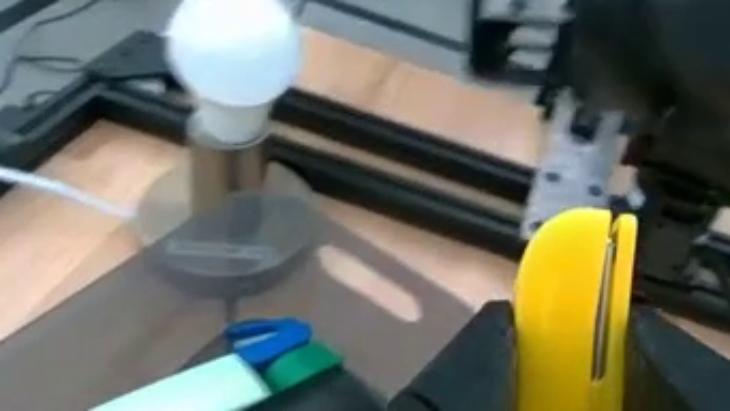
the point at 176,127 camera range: 46.0 cm
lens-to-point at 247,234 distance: 36.2 cm
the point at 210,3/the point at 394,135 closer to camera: the point at 210,3
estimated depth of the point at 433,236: 43.4 cm
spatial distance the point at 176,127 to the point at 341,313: 19.1 cm
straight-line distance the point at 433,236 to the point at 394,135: 7.9 cm
